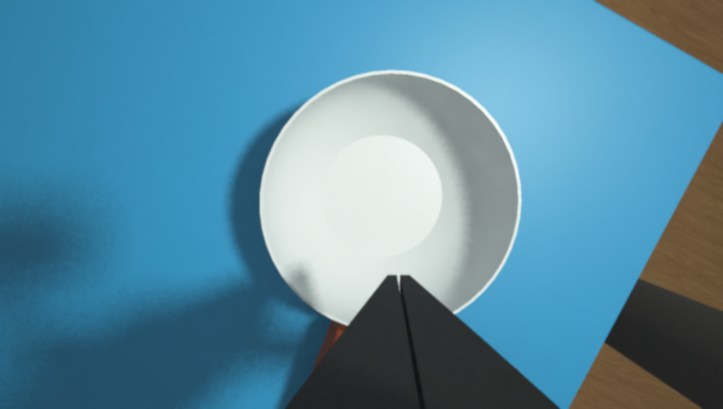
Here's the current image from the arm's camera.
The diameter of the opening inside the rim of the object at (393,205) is 118 millimeters.
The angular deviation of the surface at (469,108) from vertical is 5 degrees.
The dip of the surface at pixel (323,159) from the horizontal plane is 34 degrees.
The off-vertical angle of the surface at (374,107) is 46 degrees.
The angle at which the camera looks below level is 82 degrees.
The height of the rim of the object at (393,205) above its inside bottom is 43 millimeters.
